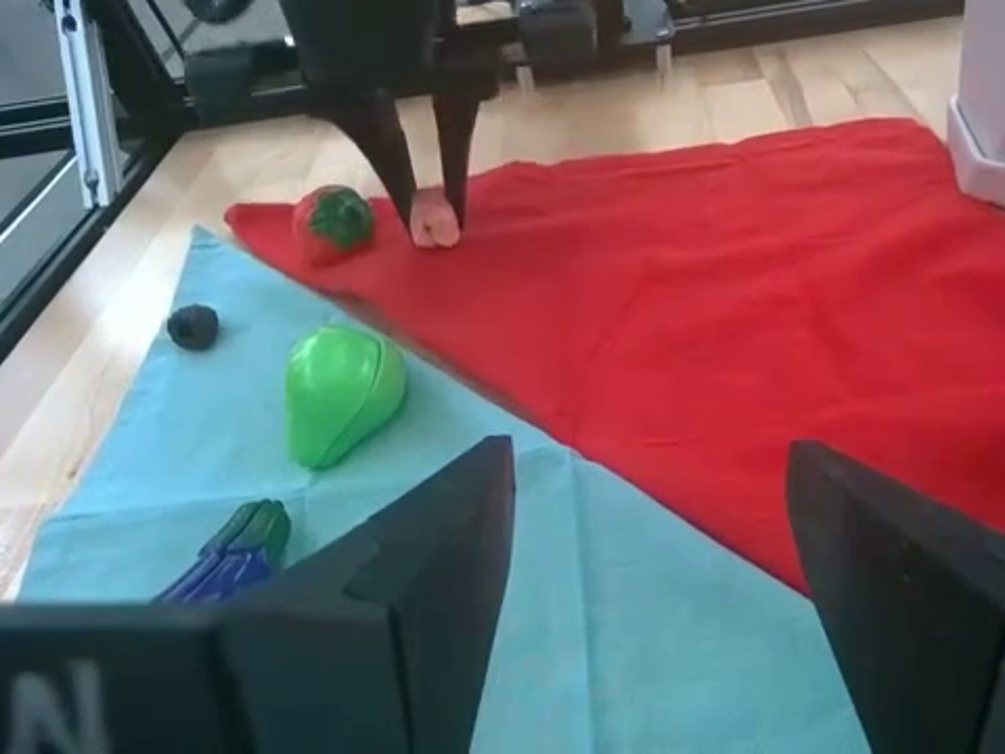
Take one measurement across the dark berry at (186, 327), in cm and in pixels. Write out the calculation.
True size: about 2.6 cm
Opposite edges: (166, 327), (218, 327)
Size in pixels = 218 - 166 = 52 px
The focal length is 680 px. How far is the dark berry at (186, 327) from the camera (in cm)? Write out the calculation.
Depth = focal length * true size / size in pixels = 680 * 2.6 / 52 = 34.0 cm
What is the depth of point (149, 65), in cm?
53.5
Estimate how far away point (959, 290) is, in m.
0.307
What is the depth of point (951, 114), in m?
0.376
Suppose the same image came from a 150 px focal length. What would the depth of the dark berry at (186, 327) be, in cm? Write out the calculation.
Depth = focal length * true size / size in pixels = 150 * 2.6 / 52 = 7.5 cm
